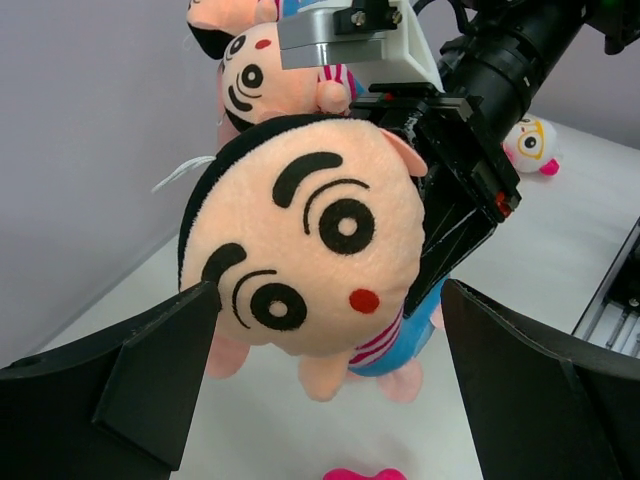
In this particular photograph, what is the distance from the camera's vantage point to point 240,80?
13.43 inches

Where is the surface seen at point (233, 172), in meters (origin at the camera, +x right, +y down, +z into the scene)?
(-0.036, -0.027, 0.152)

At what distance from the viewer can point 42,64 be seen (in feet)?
1.775

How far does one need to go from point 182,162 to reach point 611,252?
2.652 feet

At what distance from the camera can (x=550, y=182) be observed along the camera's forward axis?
2.497ft

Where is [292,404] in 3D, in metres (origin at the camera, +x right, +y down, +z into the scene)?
(-0.050, 0.251, 0.596)

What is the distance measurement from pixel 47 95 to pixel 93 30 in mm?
116

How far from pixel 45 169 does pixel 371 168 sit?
25.64 inches

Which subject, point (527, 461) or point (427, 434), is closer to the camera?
point (527, 461)

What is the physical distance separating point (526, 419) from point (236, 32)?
1.632 feet

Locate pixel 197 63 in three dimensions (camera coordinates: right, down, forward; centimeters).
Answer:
(-23.4, -32.4, 71.0)

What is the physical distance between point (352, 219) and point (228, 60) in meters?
0.279

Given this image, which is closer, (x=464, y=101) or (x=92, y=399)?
(x=92, y=399)

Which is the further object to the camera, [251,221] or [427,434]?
[427,434]

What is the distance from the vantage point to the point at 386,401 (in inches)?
22.78

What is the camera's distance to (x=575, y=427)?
6.7 centimetres

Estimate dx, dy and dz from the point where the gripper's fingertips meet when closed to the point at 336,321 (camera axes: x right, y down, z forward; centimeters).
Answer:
(0.4, 1.3, 0.5)

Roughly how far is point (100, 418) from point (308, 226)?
0.090m

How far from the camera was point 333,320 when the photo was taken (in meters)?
0.154

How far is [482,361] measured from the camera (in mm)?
108

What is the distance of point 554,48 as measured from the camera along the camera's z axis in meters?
0.214

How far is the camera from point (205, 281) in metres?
0.146

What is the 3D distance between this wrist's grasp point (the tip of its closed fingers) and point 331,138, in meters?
0.058

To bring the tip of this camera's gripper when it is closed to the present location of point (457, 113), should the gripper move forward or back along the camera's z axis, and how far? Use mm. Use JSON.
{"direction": "forward", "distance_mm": 29}

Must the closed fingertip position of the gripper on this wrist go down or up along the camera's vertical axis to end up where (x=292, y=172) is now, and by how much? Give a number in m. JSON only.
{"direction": "up", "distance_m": 0.045}

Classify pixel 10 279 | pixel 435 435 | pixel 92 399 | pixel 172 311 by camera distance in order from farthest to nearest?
pixel 10 279
pixel 435 435
pixel 172 311
pixel 92 399

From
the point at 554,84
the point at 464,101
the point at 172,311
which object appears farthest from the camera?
the point at 554,84
